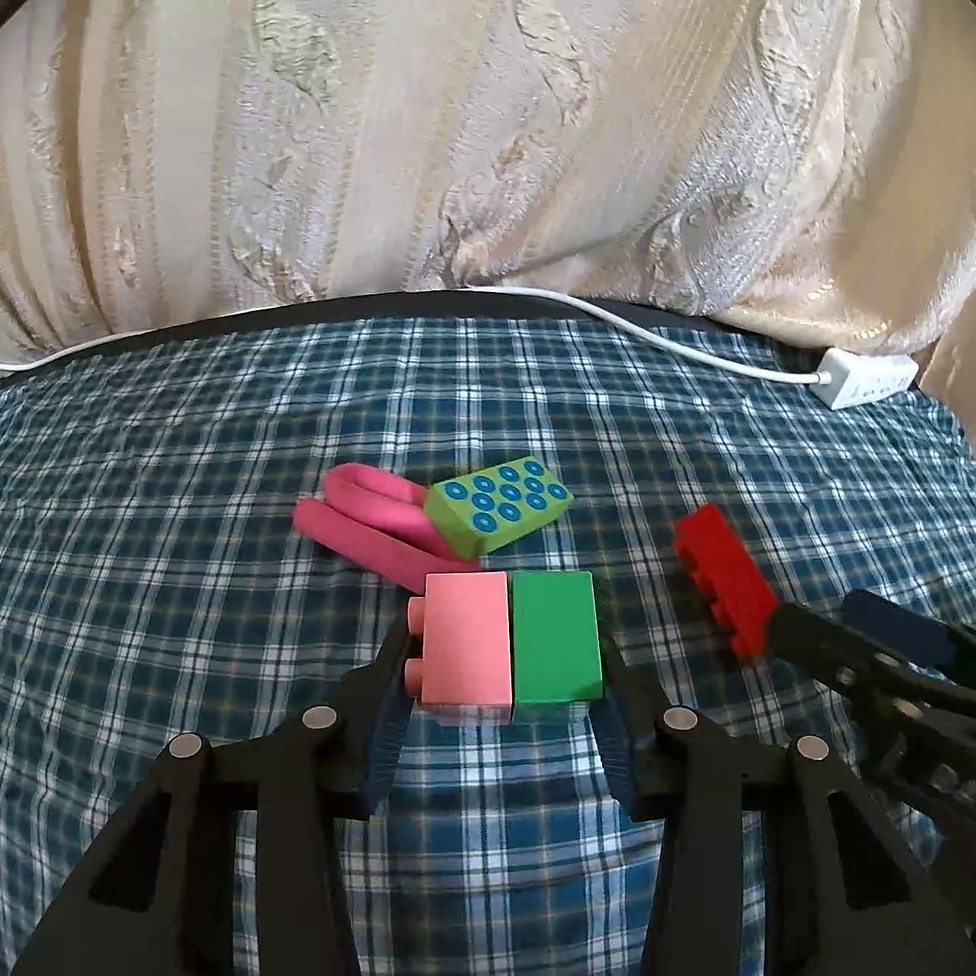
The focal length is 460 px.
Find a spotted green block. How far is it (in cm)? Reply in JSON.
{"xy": [485, 510], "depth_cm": 17.3}
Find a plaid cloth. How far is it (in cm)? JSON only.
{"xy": [105, 577], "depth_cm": 16.6}
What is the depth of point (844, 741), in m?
0.139
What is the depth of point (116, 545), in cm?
17.8
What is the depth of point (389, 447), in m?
0.232
